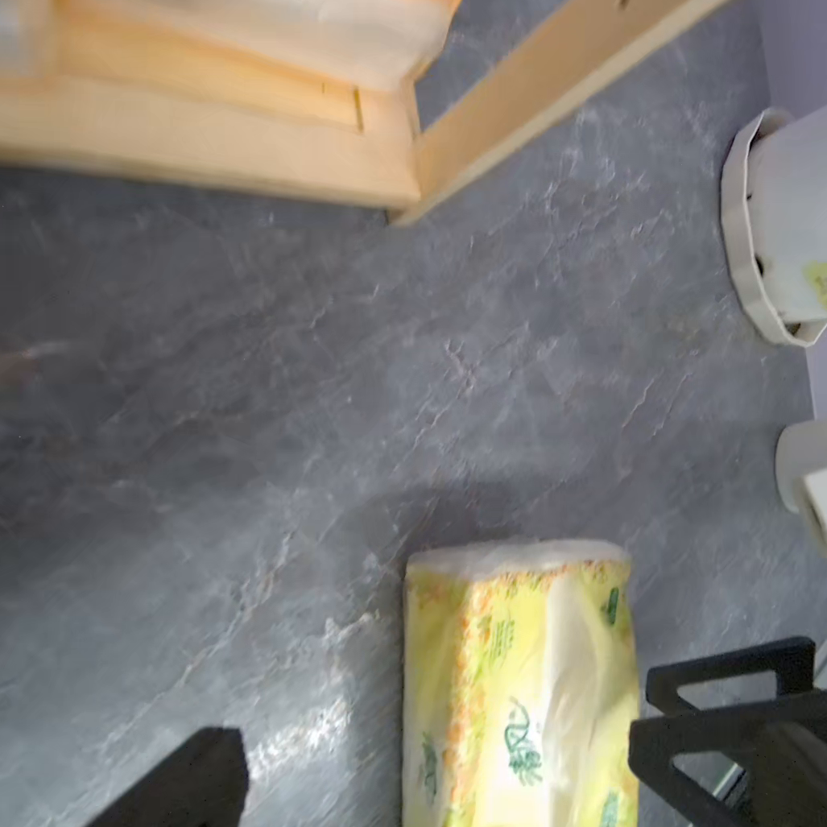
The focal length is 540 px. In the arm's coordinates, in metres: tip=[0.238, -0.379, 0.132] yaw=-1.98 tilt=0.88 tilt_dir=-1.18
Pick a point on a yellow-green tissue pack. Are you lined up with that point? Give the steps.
Yellow-green tissue pack: at (522, 664)
Where the gripper would land if it went straight down: (272, 643)
Offset right in the image: about 0.070 m
Offset up in the image: about -0.009 m
Image right, in the arm's axes = (cos(yaw), sin(yaw)) = (cos(-1.98), sin(-1.98)) = (-0.398, -0.917)
Image up, in the arm's axes = (-sin(yaw), cos(yaw)) = (0.917, -0.398)
Move = offset right * image right + offset up * image up = 0.070 * (-0.398, -0.917) + (-0.009) * (0.917, -0.398) = (-0.036, -0.061) m
New position = tip + move = (0.238, -0.379) + (-0.036, -0.061) = (0.202, -0.440) m
Length of the move = sqrt((-0.036)^2 + (-0.061)^2) = 0.071 m
Lined up (within 0.02 m)? 0.071 >= 0.02, so no
